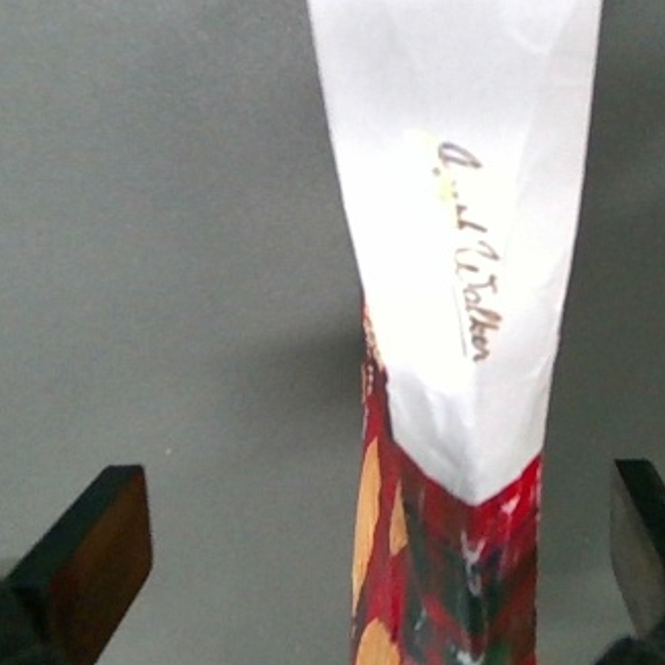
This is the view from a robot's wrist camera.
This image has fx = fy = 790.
three-part end effector move to the box at <455, 186> = 1 cm to the right, 7 cm up, 6 cm back
